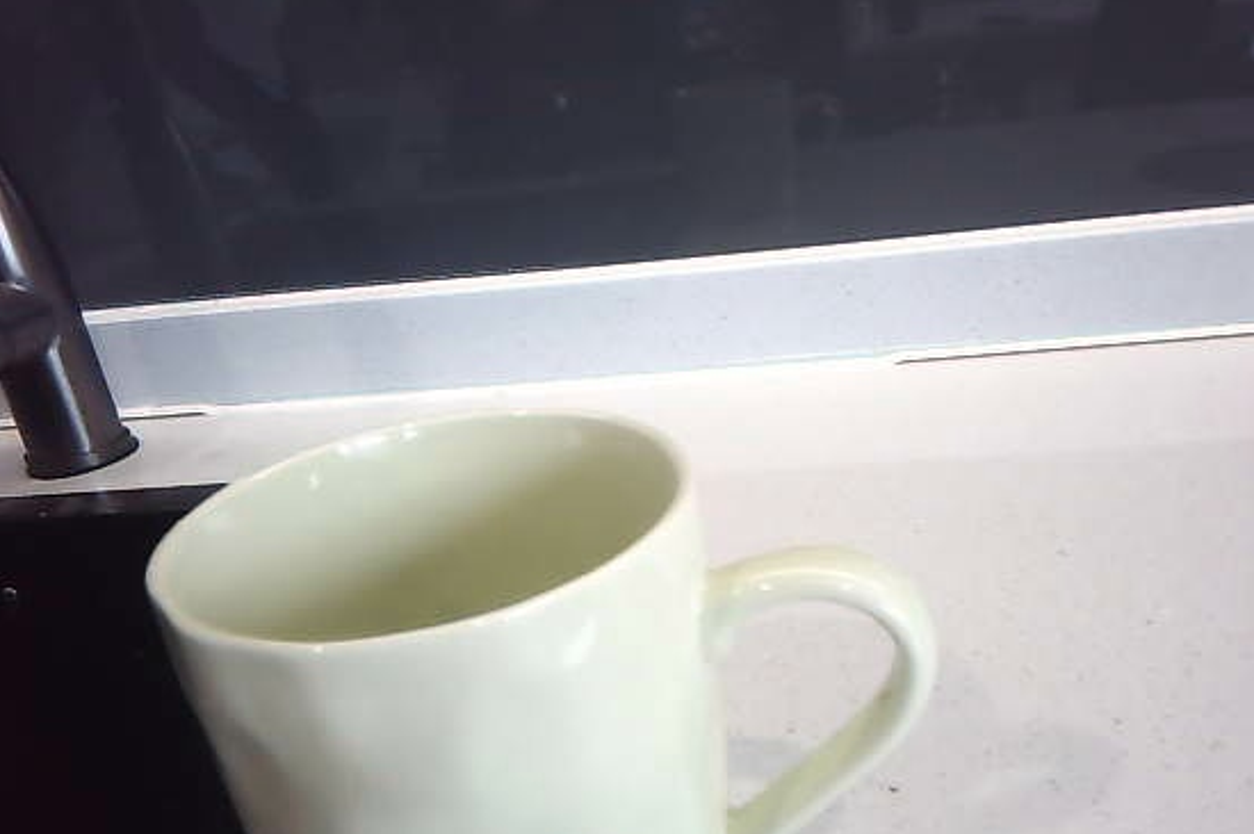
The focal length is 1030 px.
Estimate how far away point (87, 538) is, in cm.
40.3
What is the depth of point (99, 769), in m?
0.272
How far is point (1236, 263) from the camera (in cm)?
46.0
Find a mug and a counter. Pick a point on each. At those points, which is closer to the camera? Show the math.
Mug: pixel (452, 684), depth ~ 13.9 cm
Counter: pixel (1150, 702), depth ~ 24.9 cm
Compare the depths: 13.9 < 24.9
Closer to the camera: mug
